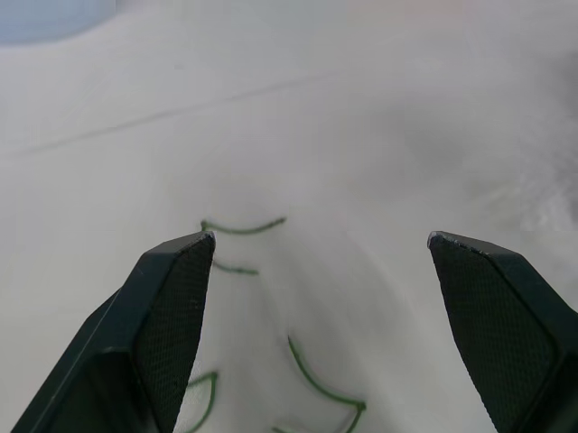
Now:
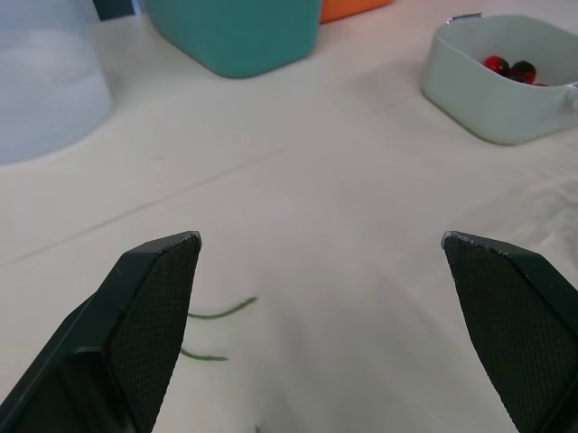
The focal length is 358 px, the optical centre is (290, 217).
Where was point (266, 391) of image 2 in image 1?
[296, 306]
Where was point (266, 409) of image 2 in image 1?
[297, 323]
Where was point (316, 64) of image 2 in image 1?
out of view
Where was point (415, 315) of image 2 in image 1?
hidden
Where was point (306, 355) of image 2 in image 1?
[334, 278]
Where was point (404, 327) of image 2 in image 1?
[426, 261]
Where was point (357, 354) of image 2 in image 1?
[382, 281]
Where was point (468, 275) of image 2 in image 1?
on the gripper
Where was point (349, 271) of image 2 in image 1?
[374, 204]
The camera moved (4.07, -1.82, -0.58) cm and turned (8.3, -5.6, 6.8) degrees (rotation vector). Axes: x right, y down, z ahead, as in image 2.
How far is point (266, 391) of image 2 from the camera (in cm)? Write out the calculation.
Match in image 1: (296, 306)
Lens distortion: small
Corrected for the turn = (296, 306) rotated by (-8.3, 5.6, -6.8) degrees = (347, 361)
Shift in x = 347 - 266 = 81 px
Pixels from centre = 347 - 290 = 57 px
Depth = (focal length * move right - pixels from centre * move ahead) / shift = (358 * 4.07 - 57 * (-0.58)) / 81 = (1457.06 - (-33.06)) / 81 = 1490.12 / 81 = 18.4 cm
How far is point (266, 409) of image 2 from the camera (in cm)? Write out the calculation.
Match in image 1: (297, 323)
Lens distortion: small
Corrected for the turn = (297, 323) rotated by (-8.3, 5.6, -6.8) degrees = (350, 380)
Shift in x = 350 - 266 = 84 px
Pixels from centre = 350 - 290 = 60 px
Depth = (focal length * move right - pixels from centre * move ahead) / shift = (358 * 4.07 - 60 * (-0.58)) / 84 = (1457.06 - (-34.8)) / 84 = 1491.86 / 84 = 17.8 cm
